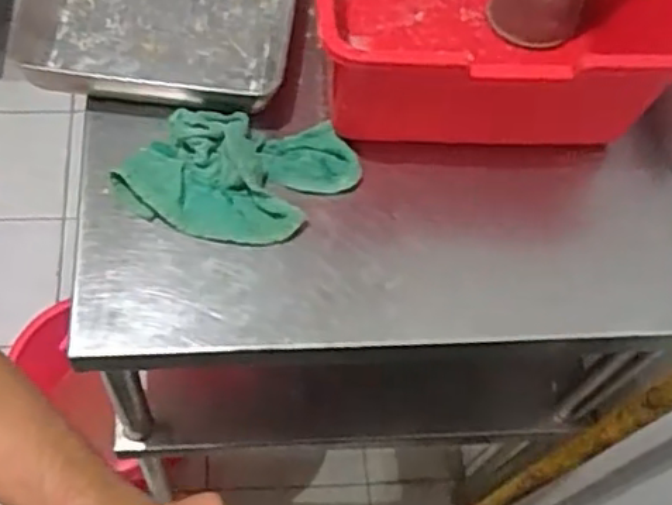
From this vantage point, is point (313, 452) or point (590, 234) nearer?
point (590, 234)

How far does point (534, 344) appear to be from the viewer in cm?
74.0

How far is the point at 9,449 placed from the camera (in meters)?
0.424

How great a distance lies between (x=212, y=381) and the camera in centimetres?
91.9

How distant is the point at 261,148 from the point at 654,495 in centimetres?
62.3

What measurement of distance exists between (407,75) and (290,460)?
2.918ft

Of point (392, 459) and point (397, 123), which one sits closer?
point (397, 123)

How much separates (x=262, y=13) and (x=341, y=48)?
0.249 m

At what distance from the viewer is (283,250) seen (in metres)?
0.748

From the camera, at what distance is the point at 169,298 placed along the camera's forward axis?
71.1cm

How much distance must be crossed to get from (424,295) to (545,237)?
0.142 meters

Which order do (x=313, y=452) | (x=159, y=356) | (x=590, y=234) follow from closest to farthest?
(x=159, y=356)
(x=590, y=234)
(x=313, y=452)

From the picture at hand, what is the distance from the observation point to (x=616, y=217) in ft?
2.687

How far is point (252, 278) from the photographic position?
2.400ft

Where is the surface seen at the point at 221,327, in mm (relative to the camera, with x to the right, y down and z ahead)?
(-104, 67, 704)

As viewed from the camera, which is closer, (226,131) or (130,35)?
(226,131)

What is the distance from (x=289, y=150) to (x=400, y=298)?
185 millimetres

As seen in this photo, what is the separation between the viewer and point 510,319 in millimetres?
737

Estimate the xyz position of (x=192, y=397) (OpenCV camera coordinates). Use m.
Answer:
(-0.173, 0.172, 0.935)

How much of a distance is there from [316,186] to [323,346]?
16.6 cm

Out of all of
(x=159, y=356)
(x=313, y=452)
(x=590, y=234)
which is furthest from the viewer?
(x=313, y=452)

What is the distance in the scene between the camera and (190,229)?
746mm

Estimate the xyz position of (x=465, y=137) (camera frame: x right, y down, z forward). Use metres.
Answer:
(0.129, -0.118, 0.827)
